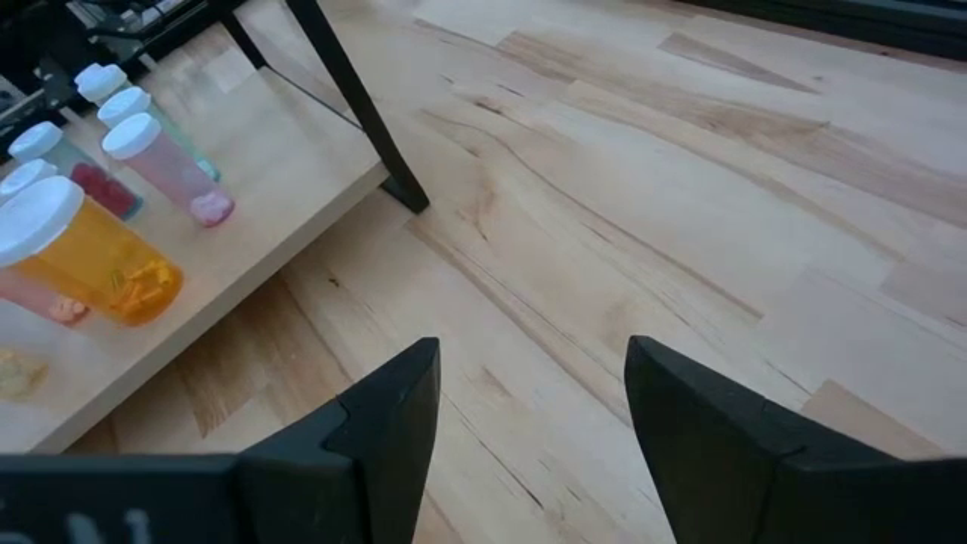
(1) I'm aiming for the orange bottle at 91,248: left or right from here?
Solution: Left
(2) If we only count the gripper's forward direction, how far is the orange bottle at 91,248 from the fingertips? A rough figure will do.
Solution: Approx. 110 mm
